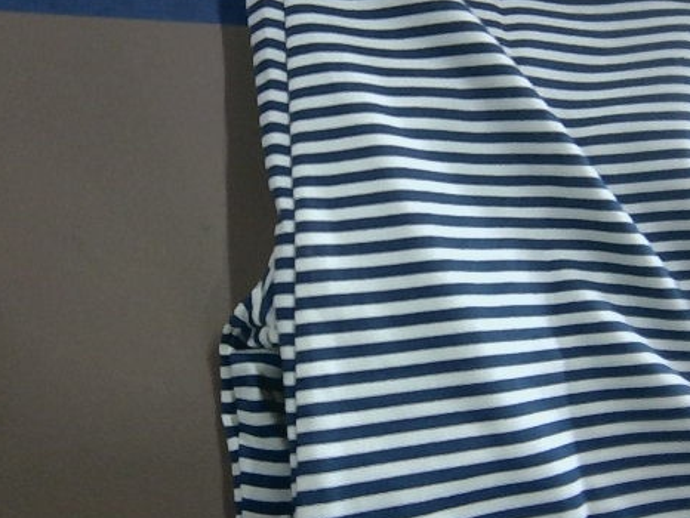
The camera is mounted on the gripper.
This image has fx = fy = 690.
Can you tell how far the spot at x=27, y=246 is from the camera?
approx. 17.4 cm
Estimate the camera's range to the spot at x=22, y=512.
approx. 16.2 cm
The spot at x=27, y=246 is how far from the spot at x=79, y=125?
approx. 3.6 cm
